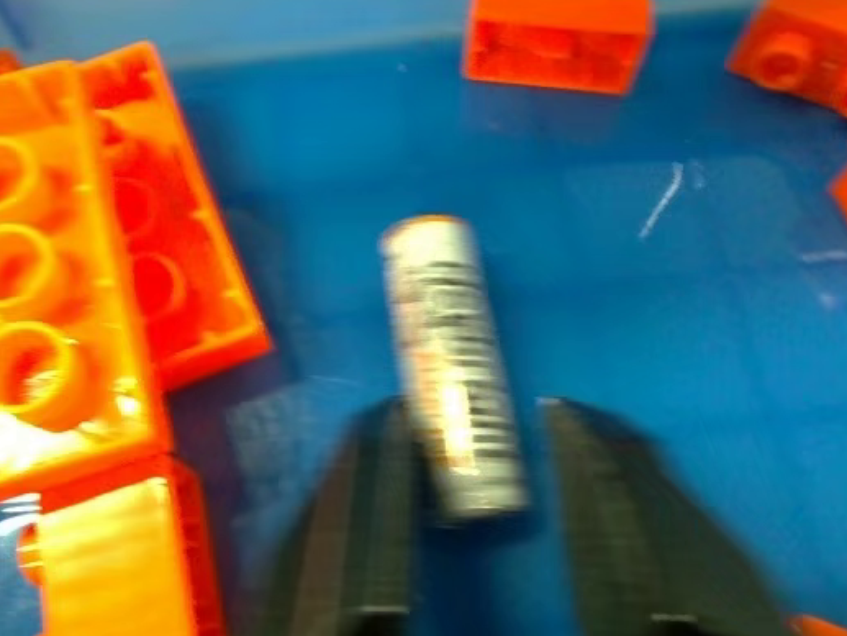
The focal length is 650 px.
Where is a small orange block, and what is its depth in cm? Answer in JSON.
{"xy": [534, 31], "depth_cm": 11.7}
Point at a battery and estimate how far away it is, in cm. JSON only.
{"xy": [454, 379], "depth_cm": 9.8}
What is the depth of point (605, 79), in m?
0.12
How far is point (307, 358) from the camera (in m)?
0.11
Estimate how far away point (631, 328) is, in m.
0.11
